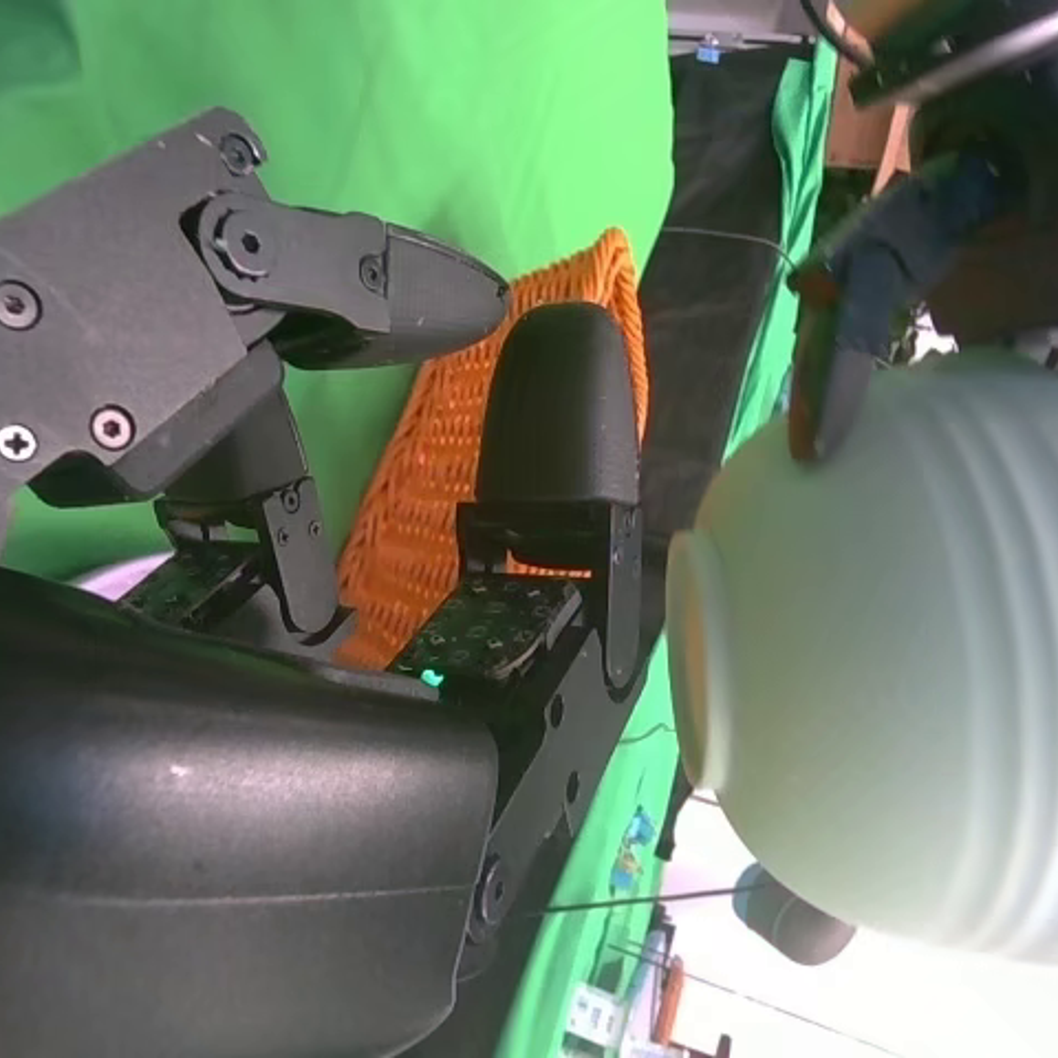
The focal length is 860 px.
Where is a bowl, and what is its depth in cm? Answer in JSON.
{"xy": [920, 664], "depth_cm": 20.6}
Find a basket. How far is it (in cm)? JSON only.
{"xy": [459, 441], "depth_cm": 38.1}
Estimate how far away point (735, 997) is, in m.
1.76
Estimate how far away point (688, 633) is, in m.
0.27
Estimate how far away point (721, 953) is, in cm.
180.7
